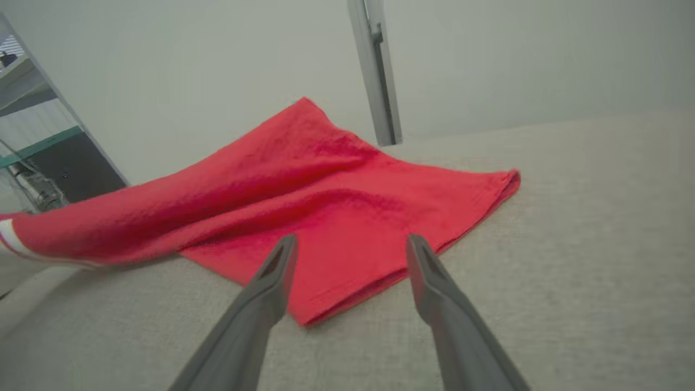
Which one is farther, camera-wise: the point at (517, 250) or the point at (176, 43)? the point at (176, 43)
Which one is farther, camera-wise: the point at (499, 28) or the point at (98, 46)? the point at (98, 46)
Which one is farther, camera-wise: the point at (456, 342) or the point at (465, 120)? the point at (465, 120)
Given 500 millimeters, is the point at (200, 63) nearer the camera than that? no
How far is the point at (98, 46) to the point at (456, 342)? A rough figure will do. roughly 1097 millimeters
